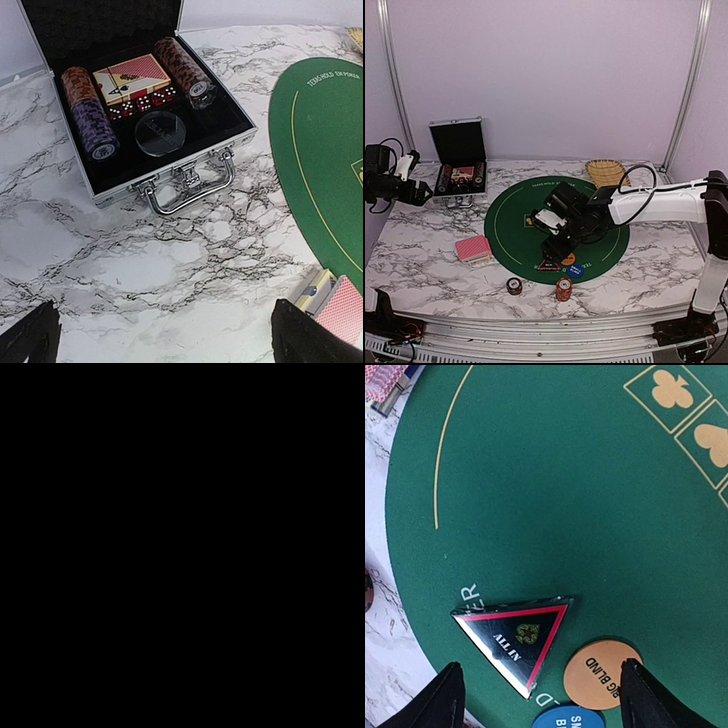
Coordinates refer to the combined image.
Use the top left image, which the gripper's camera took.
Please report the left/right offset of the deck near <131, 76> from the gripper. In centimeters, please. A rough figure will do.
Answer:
4 centimeters to the left, approximately.
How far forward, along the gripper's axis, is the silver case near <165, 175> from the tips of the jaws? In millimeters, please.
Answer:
Something like 192 millimeters.
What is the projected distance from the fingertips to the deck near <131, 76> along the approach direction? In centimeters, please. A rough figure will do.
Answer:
29 centimeters from the fingertips.
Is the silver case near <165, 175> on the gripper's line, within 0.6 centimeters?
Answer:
no
